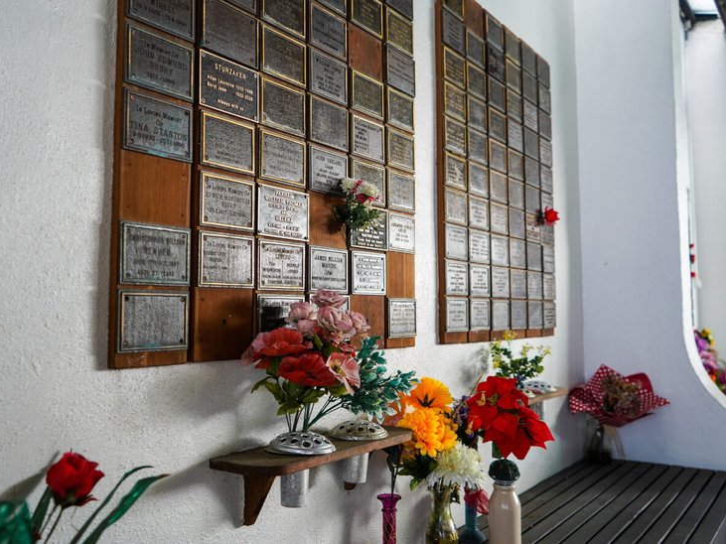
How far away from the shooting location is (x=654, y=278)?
3.50 metres

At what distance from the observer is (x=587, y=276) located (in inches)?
145

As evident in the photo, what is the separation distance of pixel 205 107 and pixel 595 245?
8.91 feet

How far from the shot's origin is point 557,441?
3.24m

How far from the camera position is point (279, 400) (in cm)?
156

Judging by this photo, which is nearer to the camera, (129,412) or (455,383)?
(129,412)

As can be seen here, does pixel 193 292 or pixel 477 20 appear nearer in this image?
pixel 193 292

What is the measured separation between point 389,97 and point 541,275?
1.40 meters

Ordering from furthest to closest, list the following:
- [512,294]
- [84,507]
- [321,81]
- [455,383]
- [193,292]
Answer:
[512,294], [455,383], [321,81], [193,292], [84,507]

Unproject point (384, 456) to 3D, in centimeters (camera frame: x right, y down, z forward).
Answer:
(7, 58, 208)

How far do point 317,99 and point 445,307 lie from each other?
90 cm

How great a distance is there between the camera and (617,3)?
3.72 m

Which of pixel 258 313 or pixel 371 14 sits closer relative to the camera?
pixel 258 313

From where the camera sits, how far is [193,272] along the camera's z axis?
1.48 m

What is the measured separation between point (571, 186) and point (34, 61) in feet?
9.85

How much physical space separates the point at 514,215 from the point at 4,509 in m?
2.44

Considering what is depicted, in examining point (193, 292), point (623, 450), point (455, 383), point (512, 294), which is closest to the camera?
point (193, 292)

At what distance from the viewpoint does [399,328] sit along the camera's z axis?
2137 mm

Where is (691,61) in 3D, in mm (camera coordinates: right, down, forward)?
(3006, -1930, 6069)

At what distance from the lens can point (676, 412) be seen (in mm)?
3390

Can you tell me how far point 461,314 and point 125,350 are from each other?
1.42 m

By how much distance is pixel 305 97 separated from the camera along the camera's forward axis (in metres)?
1.82

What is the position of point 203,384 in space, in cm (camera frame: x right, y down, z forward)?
(-36, 26, 151)
